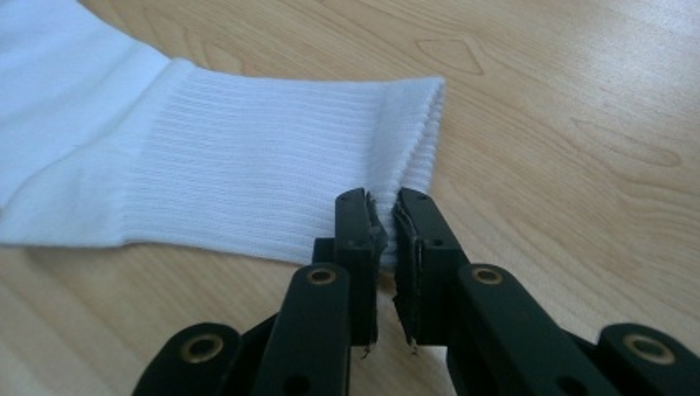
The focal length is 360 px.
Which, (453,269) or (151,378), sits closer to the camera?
(151,378)

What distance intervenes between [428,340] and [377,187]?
0.136ft

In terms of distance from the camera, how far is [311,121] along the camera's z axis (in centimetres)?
11.9

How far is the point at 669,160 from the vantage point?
0.406ft

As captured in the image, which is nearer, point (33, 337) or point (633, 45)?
point (33, 337)

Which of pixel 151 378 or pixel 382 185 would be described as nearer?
pixel 151 378

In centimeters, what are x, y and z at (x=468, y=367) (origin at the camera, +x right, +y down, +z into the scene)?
(2.3, 3.2, 6.8)

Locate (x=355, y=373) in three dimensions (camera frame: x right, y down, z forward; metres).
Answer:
(0.002, 0.050, 0.102)

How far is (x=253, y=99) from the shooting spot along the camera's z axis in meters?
0.126

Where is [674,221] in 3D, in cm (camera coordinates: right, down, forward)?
(10.5, 0.8, 11.5)

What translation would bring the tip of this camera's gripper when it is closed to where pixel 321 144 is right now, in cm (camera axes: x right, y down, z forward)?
(-1.8, -2.3, 0.0)

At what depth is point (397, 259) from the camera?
0.090m

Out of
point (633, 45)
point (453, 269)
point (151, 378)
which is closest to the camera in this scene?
point (151, 378)

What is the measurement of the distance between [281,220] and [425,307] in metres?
0.049

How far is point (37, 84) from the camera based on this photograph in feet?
0.485

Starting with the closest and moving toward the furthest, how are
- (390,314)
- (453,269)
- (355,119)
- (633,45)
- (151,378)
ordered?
1. (151,378)
2. (453,269)
3. (390,314)
4. (355,119)
5. (633,45)

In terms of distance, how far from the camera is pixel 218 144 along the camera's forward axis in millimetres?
117

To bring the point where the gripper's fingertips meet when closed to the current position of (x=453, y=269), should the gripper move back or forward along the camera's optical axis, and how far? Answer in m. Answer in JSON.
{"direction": "back", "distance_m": 0.039}

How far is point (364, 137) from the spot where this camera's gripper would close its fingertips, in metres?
0.026

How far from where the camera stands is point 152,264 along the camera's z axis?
11.8 centimetres

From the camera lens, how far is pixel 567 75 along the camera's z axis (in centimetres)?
14.1

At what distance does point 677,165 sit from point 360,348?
12.4 centimetres

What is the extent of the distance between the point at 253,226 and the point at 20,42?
0.141 metres

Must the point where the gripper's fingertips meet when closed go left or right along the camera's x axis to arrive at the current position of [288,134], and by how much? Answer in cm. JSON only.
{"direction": "left", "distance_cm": 2.9}

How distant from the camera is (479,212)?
119 millimetres

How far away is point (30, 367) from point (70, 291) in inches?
0.89

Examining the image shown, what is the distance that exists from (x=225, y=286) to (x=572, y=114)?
0.137 m
